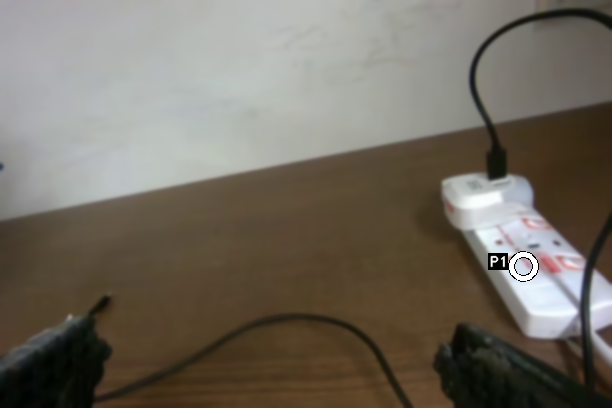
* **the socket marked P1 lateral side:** Right.
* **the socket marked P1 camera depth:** 28 centimetres.
